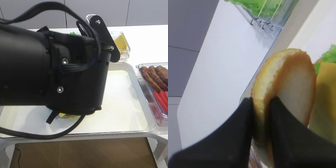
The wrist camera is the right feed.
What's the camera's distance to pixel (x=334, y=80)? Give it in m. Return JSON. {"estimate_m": 0.174}
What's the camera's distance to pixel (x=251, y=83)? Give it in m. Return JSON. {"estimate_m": 0.318}
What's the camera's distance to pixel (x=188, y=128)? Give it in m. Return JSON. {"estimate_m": 0.651}
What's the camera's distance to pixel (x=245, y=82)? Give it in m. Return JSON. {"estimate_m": 0.386}
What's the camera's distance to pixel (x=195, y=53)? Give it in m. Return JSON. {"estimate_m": 0.736}
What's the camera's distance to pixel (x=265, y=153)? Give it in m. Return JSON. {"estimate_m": 0.119}
